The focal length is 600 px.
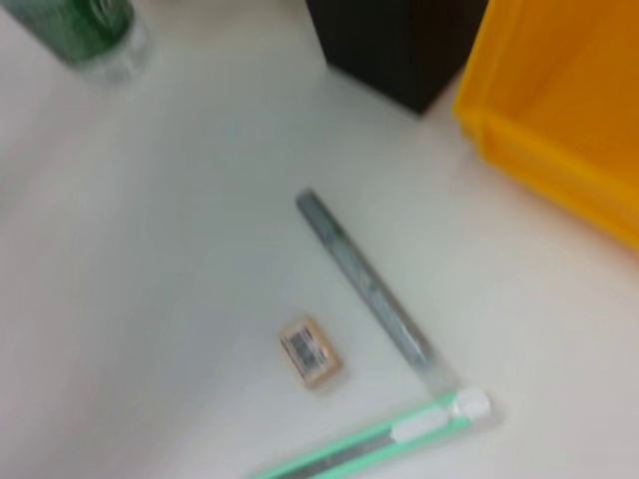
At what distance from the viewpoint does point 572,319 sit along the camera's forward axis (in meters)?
0.296

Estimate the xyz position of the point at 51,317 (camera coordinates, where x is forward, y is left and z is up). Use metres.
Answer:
(0.355, 0.160, -0.045)

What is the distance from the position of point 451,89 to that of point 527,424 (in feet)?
0.614

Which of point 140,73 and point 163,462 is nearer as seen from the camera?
point 163,462

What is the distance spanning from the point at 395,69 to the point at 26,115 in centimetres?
25.6

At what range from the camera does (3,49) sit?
44.1cm

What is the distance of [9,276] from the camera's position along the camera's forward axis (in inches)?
14.60

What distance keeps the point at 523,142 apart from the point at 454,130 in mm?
79

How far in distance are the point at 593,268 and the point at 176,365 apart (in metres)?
0.222

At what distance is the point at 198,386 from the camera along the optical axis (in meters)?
0.324

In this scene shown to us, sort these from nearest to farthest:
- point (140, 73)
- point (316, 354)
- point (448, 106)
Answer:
point (316, 354) → point (448, 106) → point (140, 73)

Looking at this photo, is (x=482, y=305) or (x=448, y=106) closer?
(x=482, y=305)

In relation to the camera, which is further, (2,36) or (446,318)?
(2,36)

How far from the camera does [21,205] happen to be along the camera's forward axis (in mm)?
387

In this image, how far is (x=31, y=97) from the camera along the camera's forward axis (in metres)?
0.417

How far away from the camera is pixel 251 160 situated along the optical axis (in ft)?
1.191

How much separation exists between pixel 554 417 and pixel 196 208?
0.732ft

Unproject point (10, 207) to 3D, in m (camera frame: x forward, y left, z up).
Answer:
(0.388, 0.201, 0.022)

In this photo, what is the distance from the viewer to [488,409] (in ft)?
0.921

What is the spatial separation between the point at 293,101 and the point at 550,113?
0.148 metres

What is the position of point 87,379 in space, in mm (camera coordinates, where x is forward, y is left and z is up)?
(338, 132, -77)

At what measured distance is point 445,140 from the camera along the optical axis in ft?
1.120

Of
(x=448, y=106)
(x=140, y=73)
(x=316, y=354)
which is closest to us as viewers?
(x=316, y=354)
